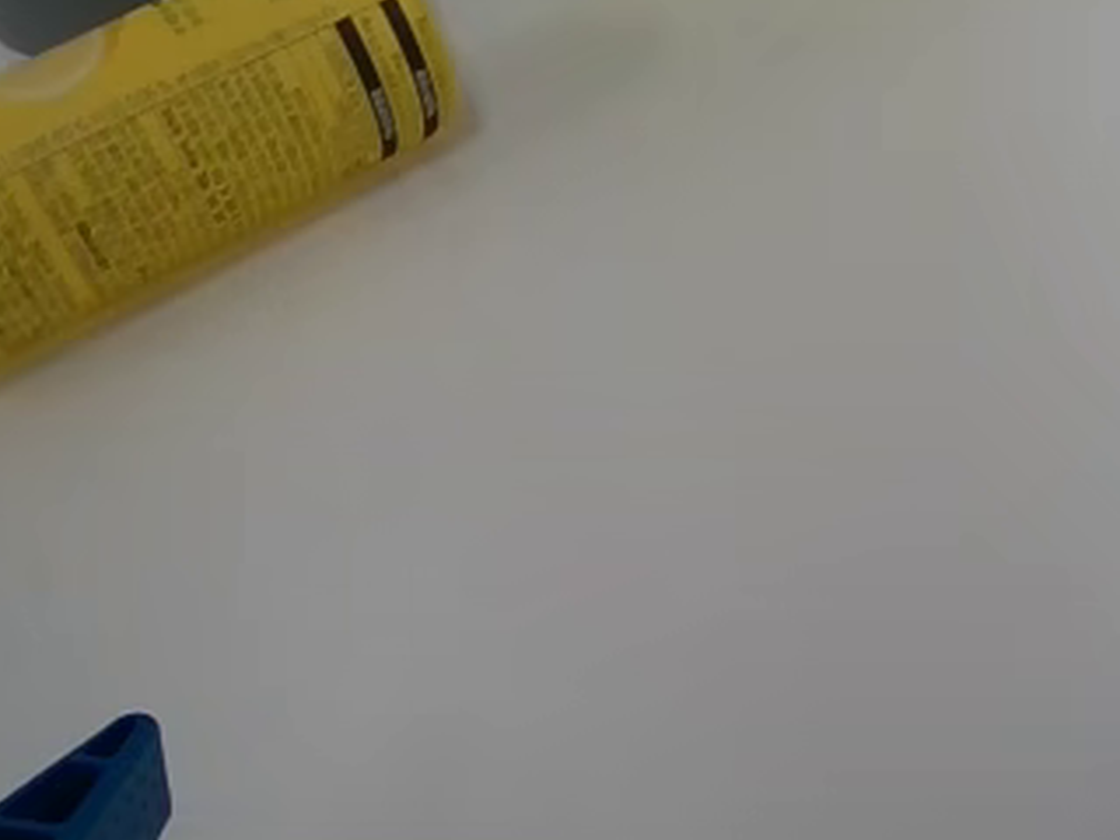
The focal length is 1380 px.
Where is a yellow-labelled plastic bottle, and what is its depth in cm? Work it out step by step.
Pixel: (75, 187)
Edge pixels: (71, 44), (179, 279)
Apparent span = √((179 - 71)² + (279 - 44)²) = 259 px
Actual span ≈ 6.4 cm
Depth = focal length × actual span / apparent span = 1380 × 6.4 / 259 = 34.1 cm
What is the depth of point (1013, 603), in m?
0.247
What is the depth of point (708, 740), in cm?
23.8
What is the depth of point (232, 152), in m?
0.344
